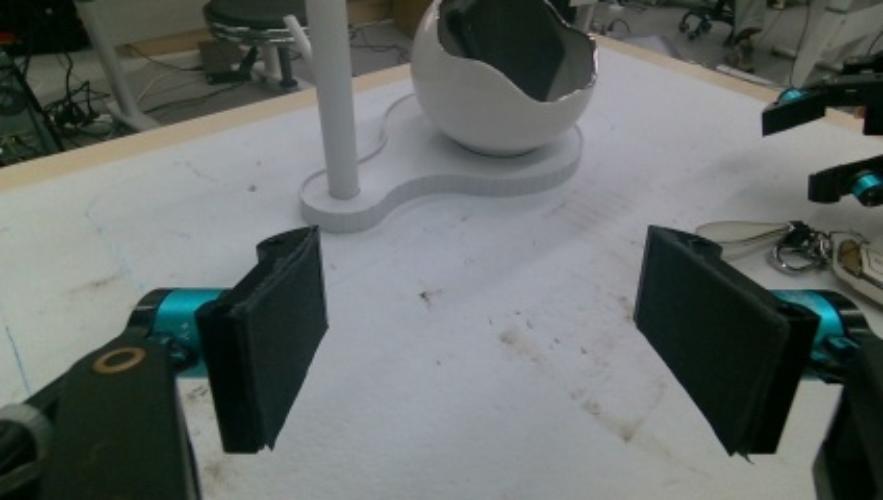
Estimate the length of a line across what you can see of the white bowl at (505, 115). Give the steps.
True size ≈ 13.0 cm
Edge pixels: (413, 78), (594, 78)
Size in the image = 594 − 413 = 181 px
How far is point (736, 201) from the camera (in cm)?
34.7
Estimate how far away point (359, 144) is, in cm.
35.8
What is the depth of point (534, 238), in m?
0.296
